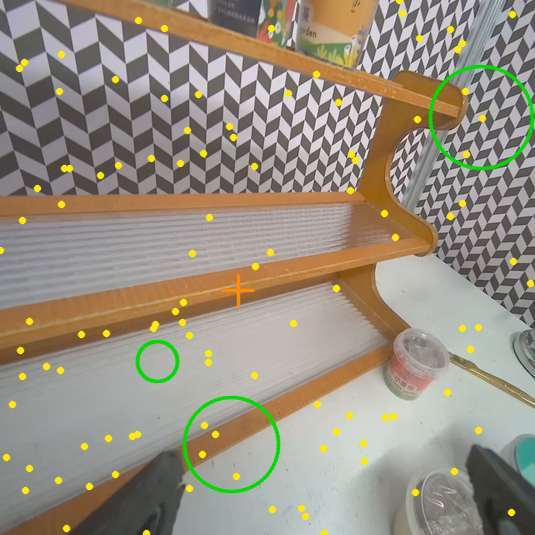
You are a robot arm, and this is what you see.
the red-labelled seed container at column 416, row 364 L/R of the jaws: Right
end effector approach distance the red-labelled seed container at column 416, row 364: 212 mm
